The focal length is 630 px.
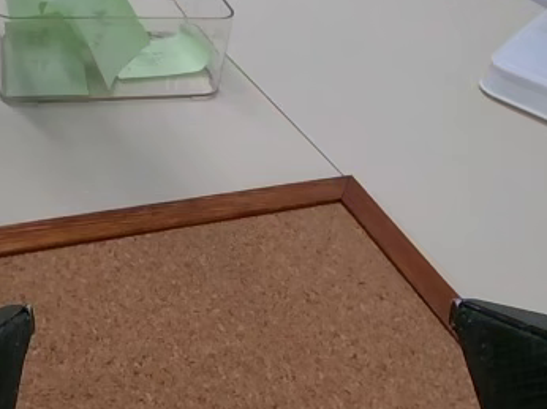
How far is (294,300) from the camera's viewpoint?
0.272 meters

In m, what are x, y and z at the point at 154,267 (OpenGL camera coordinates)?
(-0.053, -0.028, -0.268)

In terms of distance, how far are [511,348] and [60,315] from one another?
190mm

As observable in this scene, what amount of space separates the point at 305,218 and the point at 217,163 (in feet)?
0.223

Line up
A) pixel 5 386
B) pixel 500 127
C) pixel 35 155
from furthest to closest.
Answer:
pixel 500 127 > pixel 35 155 > pixel 5 386

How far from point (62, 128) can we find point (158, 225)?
10.9 cm

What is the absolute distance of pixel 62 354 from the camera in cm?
22.1

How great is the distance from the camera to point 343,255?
0.998 ft

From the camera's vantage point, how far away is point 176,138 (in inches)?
14.53

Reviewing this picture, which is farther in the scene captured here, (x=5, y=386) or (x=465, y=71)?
(x=465, y=71)

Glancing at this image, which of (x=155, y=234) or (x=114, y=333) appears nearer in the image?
(x=114, y=333)

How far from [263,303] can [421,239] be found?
0.366ft

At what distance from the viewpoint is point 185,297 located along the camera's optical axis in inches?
10.18

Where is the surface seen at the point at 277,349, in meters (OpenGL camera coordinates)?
(0.001, -0.059, -0.248)

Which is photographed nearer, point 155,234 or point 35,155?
point 155,234

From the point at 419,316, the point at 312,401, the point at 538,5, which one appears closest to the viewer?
the point at 312,401

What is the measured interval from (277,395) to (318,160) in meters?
0.180

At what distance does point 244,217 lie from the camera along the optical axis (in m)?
0.312

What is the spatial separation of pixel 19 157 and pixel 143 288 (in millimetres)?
126

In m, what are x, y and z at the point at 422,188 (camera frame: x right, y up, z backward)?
(0.085, 0.008, -0.378)

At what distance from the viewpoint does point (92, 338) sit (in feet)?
0.757

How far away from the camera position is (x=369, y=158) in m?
0.392

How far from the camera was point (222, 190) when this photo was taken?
1.107ft
